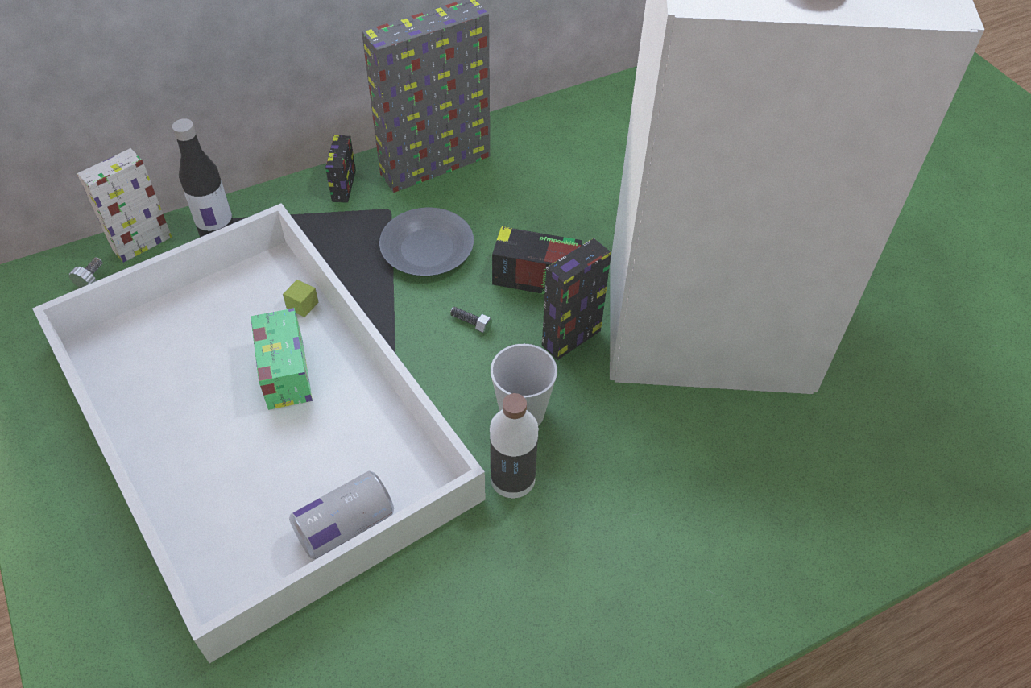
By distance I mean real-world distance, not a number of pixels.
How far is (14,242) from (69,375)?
1.824 feet

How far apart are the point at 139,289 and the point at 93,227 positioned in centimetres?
40.5

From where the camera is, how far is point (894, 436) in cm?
136.9

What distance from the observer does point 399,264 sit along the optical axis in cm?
153.8

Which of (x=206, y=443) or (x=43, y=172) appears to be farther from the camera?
(x=43, y=172)

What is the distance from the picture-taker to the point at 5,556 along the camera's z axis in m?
1.24

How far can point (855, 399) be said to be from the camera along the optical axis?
1408 mm

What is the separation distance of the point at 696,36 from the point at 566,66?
1141 mm

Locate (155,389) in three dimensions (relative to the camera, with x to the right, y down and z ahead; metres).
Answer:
(-0.530, 0.067, 1.396)

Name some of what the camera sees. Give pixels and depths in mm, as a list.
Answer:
- box (575,298): 1355 mm

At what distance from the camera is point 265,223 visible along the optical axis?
1529mm

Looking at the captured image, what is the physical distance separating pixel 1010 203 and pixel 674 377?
2.465ft

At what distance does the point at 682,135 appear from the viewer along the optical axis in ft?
3.44

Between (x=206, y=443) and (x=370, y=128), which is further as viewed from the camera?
(x=370, y=128)

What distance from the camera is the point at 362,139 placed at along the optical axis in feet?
6.35

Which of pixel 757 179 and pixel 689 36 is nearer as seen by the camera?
pixel 689 36

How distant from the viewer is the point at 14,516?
1.27 metres

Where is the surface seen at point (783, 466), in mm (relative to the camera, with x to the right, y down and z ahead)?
(376, 173, 1335)
